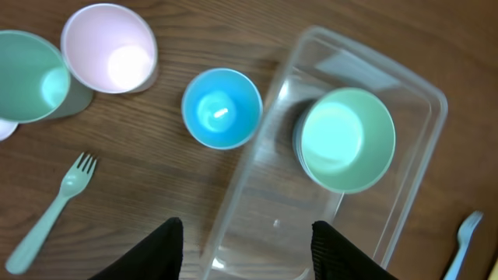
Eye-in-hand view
**To move the teal cup at pixel 43,94 toward the frame edge it is already nearest, should the wrist yaw right or left?**
Right

**Which half of the photo could you skip when looking for the teal cup at pixel 43,94, right or left?**
Right

